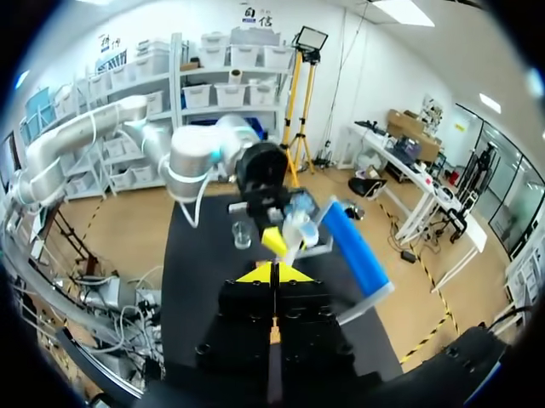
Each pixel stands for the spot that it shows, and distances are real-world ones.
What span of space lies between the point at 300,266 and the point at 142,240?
1607mm

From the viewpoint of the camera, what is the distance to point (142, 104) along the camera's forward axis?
42.3cm

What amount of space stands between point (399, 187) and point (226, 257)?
10.354 feet

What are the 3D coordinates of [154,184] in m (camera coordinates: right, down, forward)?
(-1.530, -0.169, 1.888)

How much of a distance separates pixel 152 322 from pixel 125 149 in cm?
182.3

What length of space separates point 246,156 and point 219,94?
5.071 ft

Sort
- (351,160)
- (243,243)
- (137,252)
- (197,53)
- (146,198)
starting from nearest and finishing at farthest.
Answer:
1. (243,243)
2. (137,252)
3. (197,53)
4. (146,198)
5. (351,160)

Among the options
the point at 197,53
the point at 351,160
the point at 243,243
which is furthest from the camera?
the point at 351,160

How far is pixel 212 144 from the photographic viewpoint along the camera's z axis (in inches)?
14.21

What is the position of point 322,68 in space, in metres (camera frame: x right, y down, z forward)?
(0.626, -1.763, 1.912)

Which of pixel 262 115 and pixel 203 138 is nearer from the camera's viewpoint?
pixel 203 138

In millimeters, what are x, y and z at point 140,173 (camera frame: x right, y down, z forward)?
(-1654, -300, 1733)

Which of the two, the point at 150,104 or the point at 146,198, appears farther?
the point at 146,198

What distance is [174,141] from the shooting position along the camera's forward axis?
1.051ft

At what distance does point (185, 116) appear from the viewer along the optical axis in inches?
69.47

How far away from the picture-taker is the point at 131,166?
176.4 centimetres

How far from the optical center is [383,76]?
2.065 m

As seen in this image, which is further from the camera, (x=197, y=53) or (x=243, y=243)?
(x=197, y=53)

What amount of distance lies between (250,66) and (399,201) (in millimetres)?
2353

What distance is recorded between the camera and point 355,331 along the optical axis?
41.1 cm

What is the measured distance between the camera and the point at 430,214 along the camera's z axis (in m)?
2.044

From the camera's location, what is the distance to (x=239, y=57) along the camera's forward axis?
4.271 ft

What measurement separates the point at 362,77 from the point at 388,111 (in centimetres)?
90.5
